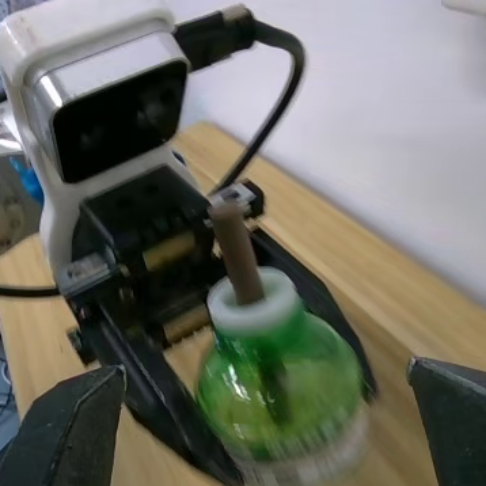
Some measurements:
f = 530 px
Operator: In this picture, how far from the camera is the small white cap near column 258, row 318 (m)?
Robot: Approximately 0.130 metres.
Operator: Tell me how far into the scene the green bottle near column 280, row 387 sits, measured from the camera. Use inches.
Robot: 5.3 inches.
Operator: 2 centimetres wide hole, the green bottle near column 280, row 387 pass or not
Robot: nope
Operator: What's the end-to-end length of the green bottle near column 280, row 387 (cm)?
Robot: 6.1 centimetres, roughly.
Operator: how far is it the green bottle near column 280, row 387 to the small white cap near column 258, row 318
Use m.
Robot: I get 0.019 metres.
